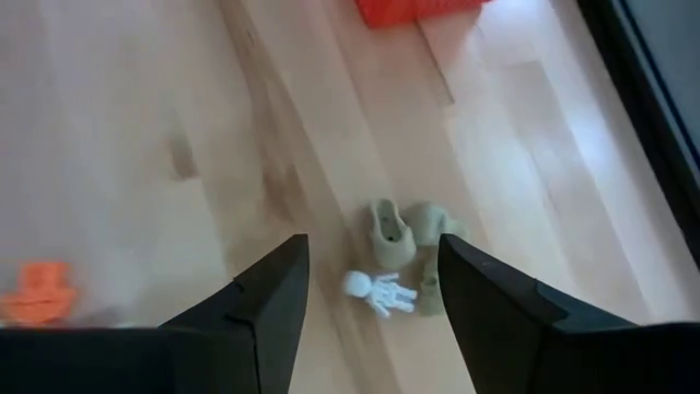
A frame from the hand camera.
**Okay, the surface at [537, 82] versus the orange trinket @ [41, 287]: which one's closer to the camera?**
Should be the orange trinket @ [41, 287].

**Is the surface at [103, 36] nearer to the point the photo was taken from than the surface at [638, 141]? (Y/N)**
Y

